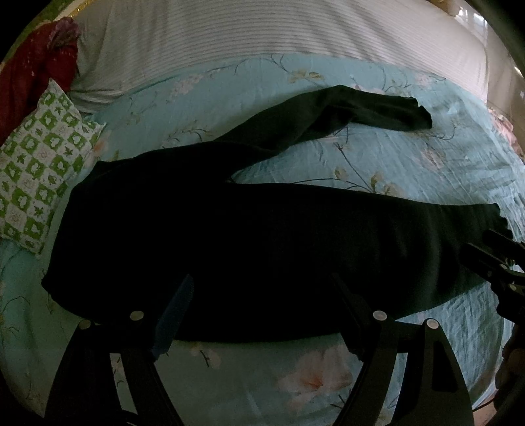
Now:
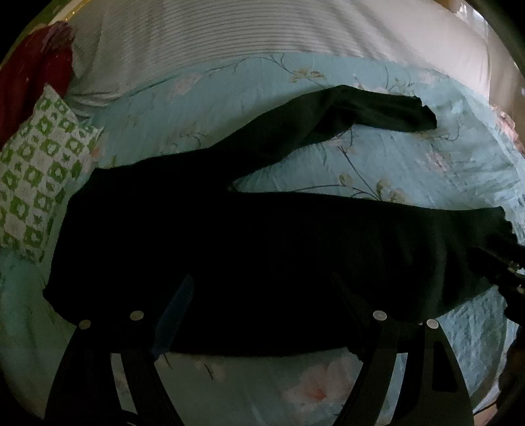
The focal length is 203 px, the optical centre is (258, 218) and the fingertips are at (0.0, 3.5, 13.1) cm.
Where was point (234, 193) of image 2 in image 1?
[232, 185]
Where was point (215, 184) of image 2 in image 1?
[214, 177]
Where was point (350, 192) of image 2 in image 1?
[344, 185]
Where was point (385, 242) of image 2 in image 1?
[378, 233]
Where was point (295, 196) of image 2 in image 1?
[291, 188]
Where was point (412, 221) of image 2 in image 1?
[406, 215]
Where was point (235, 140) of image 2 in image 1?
[234, 136]
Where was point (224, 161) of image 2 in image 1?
[224, 154]
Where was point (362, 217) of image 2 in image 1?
[356, 209]
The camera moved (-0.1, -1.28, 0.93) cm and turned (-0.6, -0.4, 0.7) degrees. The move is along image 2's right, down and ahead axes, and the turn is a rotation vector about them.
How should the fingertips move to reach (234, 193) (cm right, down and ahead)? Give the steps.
Same point in image 1: (232, 185)
Lens distortion: small
Corrected for the turn = (232, 185) rotated by (0.6, 0.4, -0.7) degrees = (233, 183)
Parallax in y = 183 − 193 = -10 px
Pixels from centre = 183 − 218 = -35 px
Depth = (focal length × move down − pixels from centre × move ahead) / parallax = (203 × (-1.28) − (-35) × 0.93) / (-10) = (-259.84 − (-32.55)) / (-10) = -227.29 / (-10) = 22.7 cm
Right of the camera = (x − centre x) × depth / focal length = (234 − 258) × 22.7 / 203 = -2.7 cm
Down from the camera = (y − centre y) × depth / focal length = (193 − 218) × 22.7 / 203 = -2.8 cm
Offset = (right, down, depth) − fingertips = (-2.7, -2.8, 22.7) − (0.0, 3.5, 13.1) = (-2.7, -6.3, 9.6) cm
Between the fingers? no
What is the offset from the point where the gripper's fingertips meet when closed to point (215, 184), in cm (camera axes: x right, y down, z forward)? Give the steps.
Same point in image 1: (214, 177)
Lens distortion: small
Corrected for the turn = (214, 177) rotated by (0.6, 0.4, -0.7) degrees = (215, 175)
Parallax in y = 175 − 184 = -9 px, too small to triangulate
Estimated depth ≈ 23.4 cm
Right of the camera ≈ -5.2 cm
Down from the camera ≈ -4.0 cm
Offset = (right, down, depth) − fingertips = (-5.2, -4.0, 23.4) − (0.0, 3.5, 13.1) = (-5.2, -7.5, 10.3) cm
Between the fingers? no
